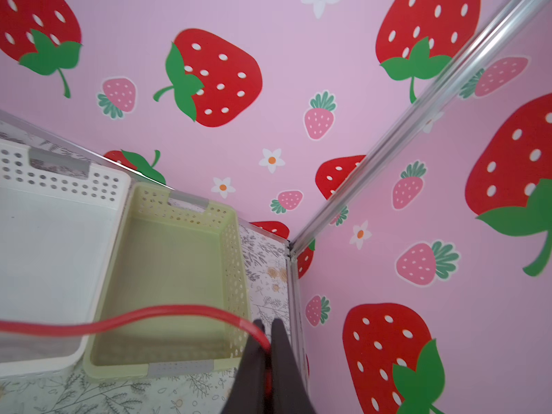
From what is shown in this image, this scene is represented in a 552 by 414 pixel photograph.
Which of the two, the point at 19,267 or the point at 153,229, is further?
the point at 153,229

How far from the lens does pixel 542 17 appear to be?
35.6 centimetres

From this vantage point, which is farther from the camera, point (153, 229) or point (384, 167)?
point (384, 167)

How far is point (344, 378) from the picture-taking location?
425 mm

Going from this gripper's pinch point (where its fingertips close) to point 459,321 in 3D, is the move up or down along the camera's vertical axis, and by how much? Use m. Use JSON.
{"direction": "down", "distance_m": 0.088}

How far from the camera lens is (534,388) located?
9.32 inches

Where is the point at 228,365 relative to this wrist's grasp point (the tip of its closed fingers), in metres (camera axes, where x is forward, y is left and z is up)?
(0.222, 0.061, -0.152)

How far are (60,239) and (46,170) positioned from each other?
0.113 m

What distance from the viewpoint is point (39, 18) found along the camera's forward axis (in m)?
0.386

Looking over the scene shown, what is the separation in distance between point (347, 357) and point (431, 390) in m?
0.148

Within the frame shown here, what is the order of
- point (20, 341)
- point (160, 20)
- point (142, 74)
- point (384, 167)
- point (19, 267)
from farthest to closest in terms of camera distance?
point (384, 167), point (142, 74), point (160, 20), point (19, 267), point (20, 341)

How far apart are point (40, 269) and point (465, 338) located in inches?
22.88

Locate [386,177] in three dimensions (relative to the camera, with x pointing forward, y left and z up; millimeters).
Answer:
(517, -243, 62)

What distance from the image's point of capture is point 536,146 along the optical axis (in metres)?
0.303

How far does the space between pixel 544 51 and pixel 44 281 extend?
0.775 meters

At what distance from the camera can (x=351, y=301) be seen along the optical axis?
47.5 cm

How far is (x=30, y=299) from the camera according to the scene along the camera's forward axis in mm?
305

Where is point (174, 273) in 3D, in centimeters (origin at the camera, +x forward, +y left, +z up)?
(43.7, 19.2, -11.6)

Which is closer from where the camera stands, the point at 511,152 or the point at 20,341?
the point at 20,341

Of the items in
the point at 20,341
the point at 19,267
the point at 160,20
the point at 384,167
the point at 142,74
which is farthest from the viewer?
the point at 384,167

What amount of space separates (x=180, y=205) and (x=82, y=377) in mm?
288

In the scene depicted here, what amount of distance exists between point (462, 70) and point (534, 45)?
0.288ft

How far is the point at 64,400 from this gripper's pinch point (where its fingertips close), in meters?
0.346

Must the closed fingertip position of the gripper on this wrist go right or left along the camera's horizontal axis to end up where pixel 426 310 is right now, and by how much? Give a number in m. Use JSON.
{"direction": "right", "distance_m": 0.221}

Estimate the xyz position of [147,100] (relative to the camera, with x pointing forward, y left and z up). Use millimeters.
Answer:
(473, 271, 209)

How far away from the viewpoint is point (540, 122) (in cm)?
30.8

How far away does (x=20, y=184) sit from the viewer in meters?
0.375
